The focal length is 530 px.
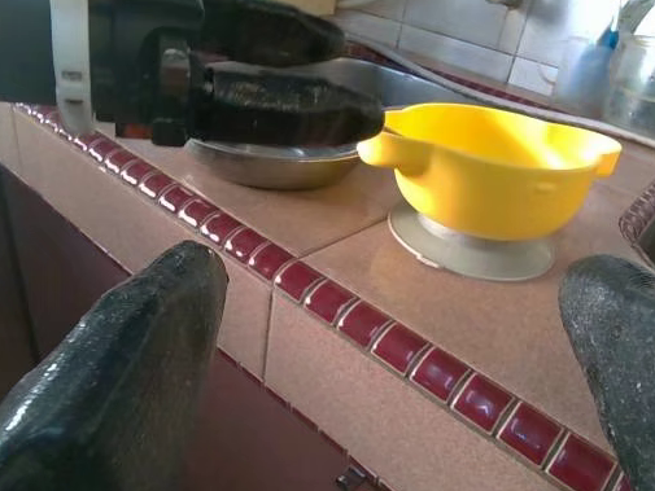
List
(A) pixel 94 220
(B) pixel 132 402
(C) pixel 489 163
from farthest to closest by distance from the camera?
(A) pixel 94 220, (C) pixel 489 163, (B) pixel 132 402

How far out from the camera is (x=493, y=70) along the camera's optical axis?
72.7cm

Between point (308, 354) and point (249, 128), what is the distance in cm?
11.0

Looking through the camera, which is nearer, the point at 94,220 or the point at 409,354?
the point at 409,354

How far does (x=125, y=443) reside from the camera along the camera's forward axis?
6.1cm

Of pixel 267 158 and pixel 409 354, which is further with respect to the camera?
pixel 267 158

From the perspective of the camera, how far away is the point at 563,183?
23.3 centimetres

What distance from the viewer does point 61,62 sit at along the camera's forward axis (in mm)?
165

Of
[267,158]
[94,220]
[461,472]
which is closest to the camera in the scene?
[461,472]

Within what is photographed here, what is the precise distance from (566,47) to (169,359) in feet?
2.196

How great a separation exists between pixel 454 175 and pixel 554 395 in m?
0.105

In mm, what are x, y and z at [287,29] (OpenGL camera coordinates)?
(-17, 90, -215)

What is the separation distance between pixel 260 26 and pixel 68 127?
0.274 feet

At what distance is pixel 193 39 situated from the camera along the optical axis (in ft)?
0.586

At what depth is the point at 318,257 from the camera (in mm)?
263

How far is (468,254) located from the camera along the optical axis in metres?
0.263

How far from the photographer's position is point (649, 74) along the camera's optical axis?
0.501m

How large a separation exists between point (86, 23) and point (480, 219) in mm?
179

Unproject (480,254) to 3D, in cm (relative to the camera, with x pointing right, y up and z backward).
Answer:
(7.9, -0.5, -26.2)

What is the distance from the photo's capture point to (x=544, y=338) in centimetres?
22.8

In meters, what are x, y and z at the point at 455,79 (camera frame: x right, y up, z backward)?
(0.173, 0.224, -0.686)

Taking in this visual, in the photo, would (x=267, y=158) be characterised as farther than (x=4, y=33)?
Yes
